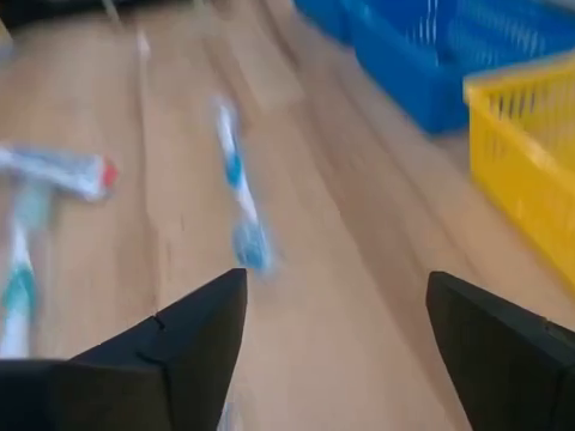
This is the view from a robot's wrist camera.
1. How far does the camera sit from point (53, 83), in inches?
Somewhere near 15.5 inches.
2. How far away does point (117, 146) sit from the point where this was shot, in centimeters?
Point (117, 146) sits about 30.7 centimeters away.
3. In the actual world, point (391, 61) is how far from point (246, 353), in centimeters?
My estimate is 22.0 centimeters.
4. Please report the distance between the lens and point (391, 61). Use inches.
Maybe 10.9 inches.
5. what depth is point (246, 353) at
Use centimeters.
18.2 centimeters from the camera.
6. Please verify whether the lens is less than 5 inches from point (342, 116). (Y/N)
N.
